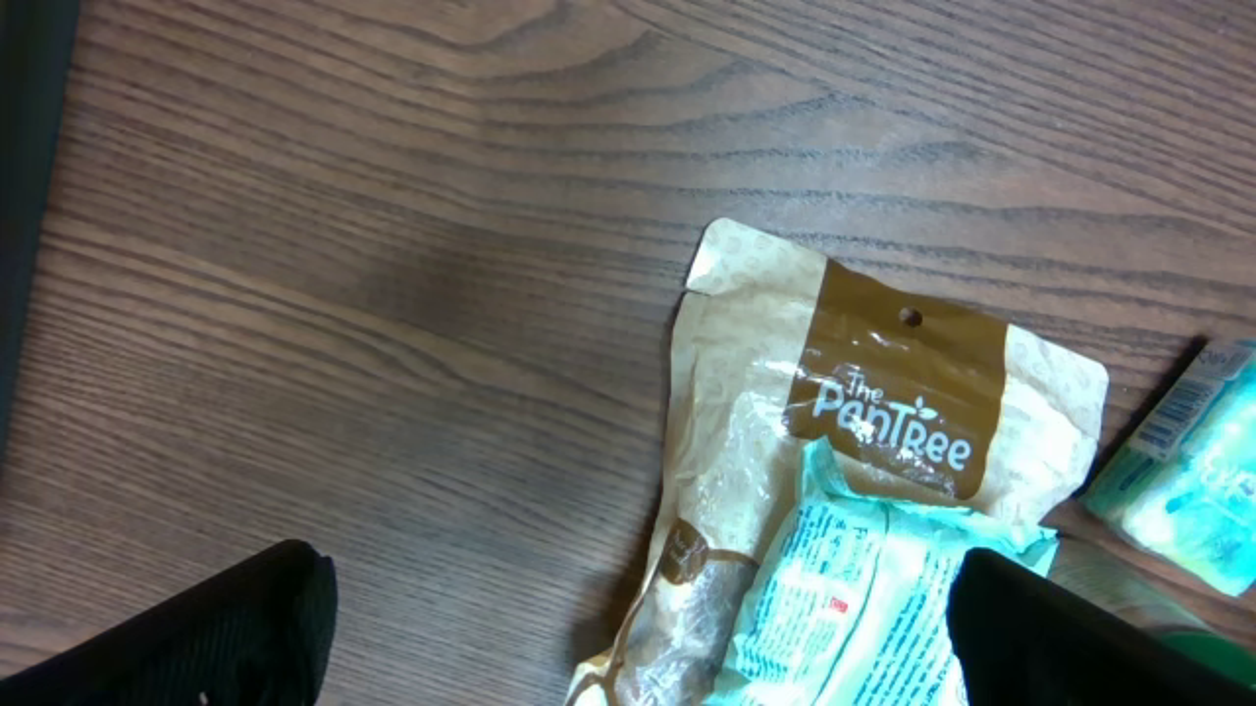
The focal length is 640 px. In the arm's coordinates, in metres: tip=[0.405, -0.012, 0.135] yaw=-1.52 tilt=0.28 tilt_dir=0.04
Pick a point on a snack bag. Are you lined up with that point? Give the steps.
Snack bag: pixel (952, 404)
Going straight down, the gripper lands at: (627, 380)
Gap right in the picture ≈ 0.108 m
Gap up in the picture ≈ -0.001 m
Picture right, in the arm's axes = (cos(yaw), sin(yaw)) = (cos(-1.52), sin(-1.52)) = (0.051, -0.999)
Picture up, in the arm's axes = (-sin(yaw), cos(yaw)) = (0.999, 0.051)
Move = gap right * picture right + gap up * picture up = 0.108 * (0.051, -0.999) + (-0.001) * (0.999, 0.051) = (0.005, -0.108) m
Goal = tip + move = (0.405, -0.012) + (0.005, -0.108) = (0.410, -0.120) m
Distance to move = sqrt(0.005^2 + (-0.108)^2) = 0.108 m
Lined up (within 0.02 m)? 0.108 >= 0.02, so no
